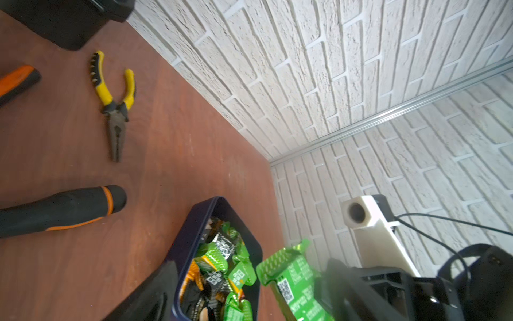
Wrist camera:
**Quick one: depth of the black-and-orange screwdriver handle at column 72, row 209?
(A) 163.2 centimetres
(B) 76.9 centimetres
(C) 36.3 centimetres
(D) 17.1 centimetres**
D

**L/R offset to the black-and-orange screwdriver handle at column 72, row 209 from the tips?
(A) right: 17.2 centimetres
(B) left: 17.2 centimetres**
B

